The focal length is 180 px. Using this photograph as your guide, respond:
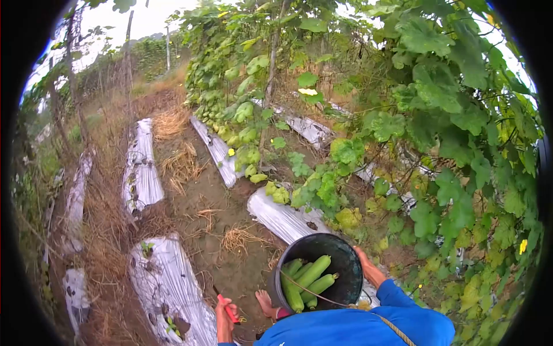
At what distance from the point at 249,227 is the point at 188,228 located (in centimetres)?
60.1

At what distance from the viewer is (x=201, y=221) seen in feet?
5.235

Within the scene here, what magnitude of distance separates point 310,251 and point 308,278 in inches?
4.58

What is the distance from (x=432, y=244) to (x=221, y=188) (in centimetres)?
194.9

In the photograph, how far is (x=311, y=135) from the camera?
2.802 metres

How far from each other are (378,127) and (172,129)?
322.2cm

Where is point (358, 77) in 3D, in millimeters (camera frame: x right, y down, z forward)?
(396, -528, 725)

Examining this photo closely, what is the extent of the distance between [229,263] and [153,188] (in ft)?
4.202

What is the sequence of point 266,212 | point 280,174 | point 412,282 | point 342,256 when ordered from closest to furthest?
1. point 342,256
2. point 412,282
3. point 266,212
4. point 280,174

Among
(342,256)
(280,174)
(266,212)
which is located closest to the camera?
(342,256)

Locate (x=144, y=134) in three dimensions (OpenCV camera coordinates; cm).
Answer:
(-247.3, -84.0, 243.1)

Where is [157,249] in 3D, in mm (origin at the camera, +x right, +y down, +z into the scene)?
(-1072, 601, 1186)

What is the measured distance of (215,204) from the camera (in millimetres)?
1745

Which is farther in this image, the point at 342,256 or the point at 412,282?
the point at 412,282

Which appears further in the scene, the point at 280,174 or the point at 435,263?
the point at 280,174

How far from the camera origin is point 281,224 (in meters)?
1.532

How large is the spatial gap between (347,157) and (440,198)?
43.9cm

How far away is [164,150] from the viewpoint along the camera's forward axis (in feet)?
7.278

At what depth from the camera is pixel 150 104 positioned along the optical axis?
360.9 cm

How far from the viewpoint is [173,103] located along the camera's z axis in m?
3.404

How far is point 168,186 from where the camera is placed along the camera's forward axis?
6.117ft

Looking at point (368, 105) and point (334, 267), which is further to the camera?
point (368, 105)

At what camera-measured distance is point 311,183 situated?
1085 mm
